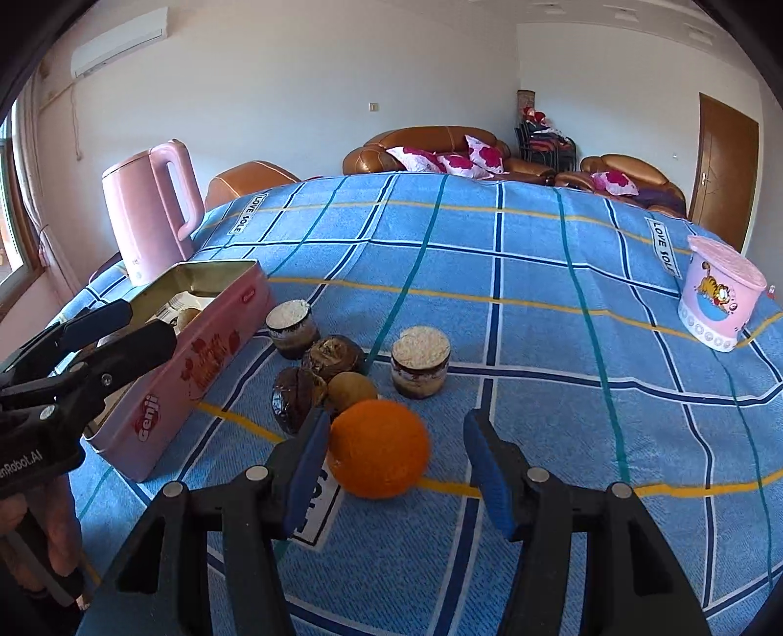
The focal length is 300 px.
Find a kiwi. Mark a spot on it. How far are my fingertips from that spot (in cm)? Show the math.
Where the fingertips would meet: at (397, 419), depth ~ 12.9 cm
Kiwi: at (351, 389), depth ~ 15.3 cm
Ahead = object depth - fingertip depth = 15.3 - 12.9 = 2.4 cm
Right of the fingertips ~ -2.4 cm
Down from the fingertips ~ -0.9 cm
Distance = sqrt(ahead**2 + right**2 + down**2) = sqrt(2.4**2 + (-2.4)**2 + (-0.9)**2) = 3.5 cm
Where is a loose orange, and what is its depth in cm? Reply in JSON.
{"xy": [379, 447], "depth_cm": 11.0}
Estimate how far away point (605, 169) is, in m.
2.372
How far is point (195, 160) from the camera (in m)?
1.567
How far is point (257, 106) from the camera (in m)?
1.616
